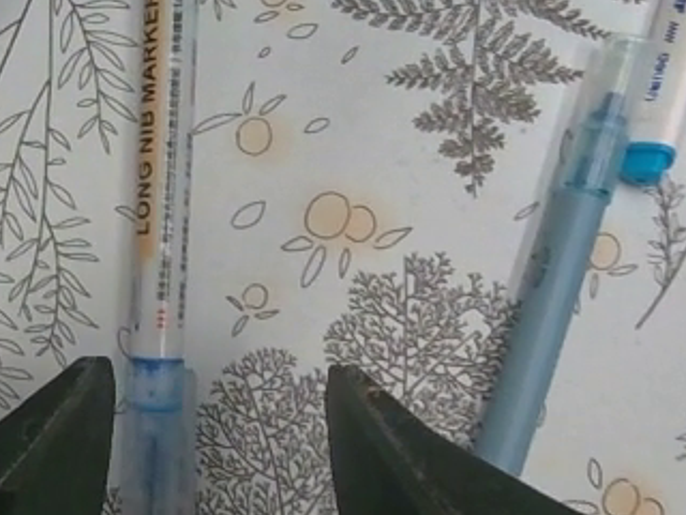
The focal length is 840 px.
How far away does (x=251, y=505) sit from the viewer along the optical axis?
18.1cm

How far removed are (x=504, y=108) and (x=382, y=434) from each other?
11.8 centimetres

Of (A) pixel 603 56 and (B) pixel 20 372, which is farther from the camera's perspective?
(A) pixel 603 56

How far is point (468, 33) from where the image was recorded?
0.203m

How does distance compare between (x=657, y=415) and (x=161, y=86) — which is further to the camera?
(x=657, y=415)

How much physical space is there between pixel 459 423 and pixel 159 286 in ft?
0.248

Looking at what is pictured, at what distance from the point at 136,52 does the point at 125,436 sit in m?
0.083

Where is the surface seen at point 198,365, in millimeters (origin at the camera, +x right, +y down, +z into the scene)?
(-32, 24, 180)

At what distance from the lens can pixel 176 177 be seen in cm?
17.3

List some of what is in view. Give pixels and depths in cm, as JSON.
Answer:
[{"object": "pale blue pen", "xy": [560, 271], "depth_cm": 19.4}]

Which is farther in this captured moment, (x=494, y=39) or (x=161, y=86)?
(x=494, y=39)

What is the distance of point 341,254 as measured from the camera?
0.191 meters

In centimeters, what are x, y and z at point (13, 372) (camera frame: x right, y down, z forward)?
(-6.9, 2.4, 17.0)

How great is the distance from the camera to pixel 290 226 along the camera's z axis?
188 millimetres

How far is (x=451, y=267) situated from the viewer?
0.648ft

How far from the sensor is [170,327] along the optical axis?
0.170 m

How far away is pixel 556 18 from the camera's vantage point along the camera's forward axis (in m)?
0.209

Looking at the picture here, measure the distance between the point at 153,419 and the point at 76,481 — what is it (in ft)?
0.191
